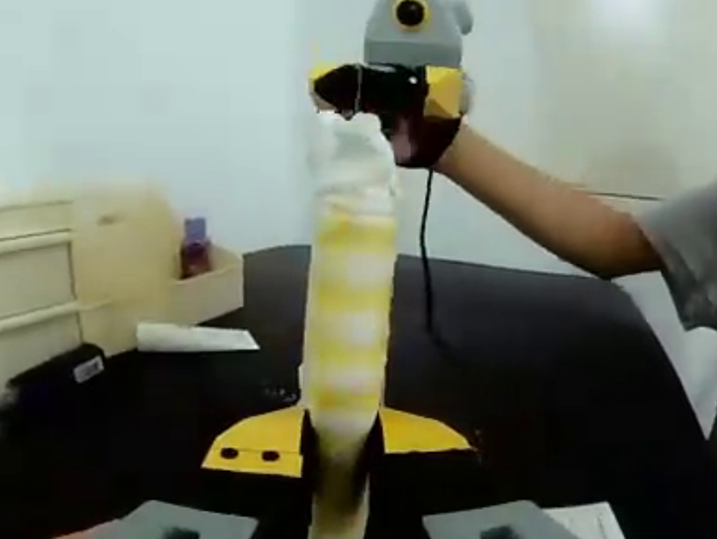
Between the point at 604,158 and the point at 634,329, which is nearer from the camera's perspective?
the point at 634,329

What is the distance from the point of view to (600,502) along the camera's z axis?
0.521 ft

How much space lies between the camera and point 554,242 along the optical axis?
37.6 cm

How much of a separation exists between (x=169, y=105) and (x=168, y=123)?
3.2 cm

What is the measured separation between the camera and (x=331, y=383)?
100mm

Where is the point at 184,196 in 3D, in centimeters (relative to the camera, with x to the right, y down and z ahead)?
(-29.1, -12.0, 60.7)

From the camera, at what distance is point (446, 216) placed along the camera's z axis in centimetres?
74.0

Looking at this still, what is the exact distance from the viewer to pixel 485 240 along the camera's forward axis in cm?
71.8

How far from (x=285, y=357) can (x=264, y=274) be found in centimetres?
29.7

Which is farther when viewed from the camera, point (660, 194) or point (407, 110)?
point (660, 194)

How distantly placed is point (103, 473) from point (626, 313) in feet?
1.915

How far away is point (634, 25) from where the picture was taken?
49.0cm

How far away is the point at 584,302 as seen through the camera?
503 mm

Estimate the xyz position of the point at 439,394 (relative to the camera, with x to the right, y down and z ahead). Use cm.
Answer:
(6.3, 9.8, 29.1)

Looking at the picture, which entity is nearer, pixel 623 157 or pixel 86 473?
pixel 86 473

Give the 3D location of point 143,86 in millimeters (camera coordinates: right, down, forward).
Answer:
(-326, -275, 488)

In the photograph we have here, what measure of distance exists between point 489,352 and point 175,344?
0.961 feet

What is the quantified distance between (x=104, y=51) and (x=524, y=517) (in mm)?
632

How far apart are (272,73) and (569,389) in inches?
30.67

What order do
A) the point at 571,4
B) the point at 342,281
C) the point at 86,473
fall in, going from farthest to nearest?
1. the point at 571,4
2. the point at 86,473
3. the point at 342,281

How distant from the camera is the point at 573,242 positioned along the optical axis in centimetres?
37.0

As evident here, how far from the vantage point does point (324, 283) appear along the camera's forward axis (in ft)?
0.327

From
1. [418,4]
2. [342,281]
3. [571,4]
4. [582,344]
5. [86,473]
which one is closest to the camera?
[342,281]
